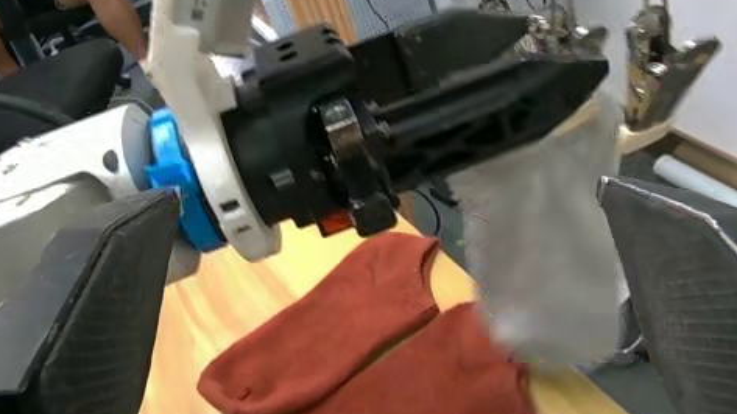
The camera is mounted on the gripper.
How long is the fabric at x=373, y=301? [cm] 18.8
